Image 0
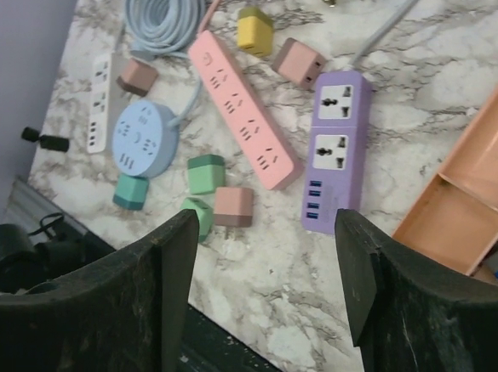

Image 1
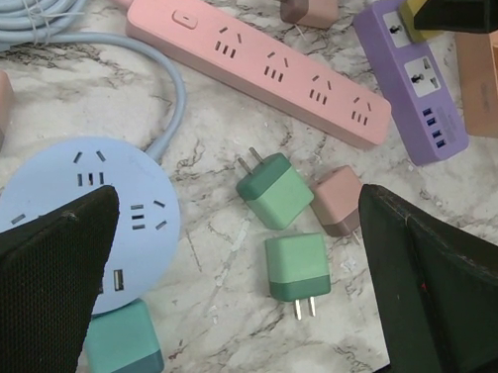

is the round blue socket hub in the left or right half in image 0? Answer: Left
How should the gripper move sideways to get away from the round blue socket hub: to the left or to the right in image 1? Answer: Right
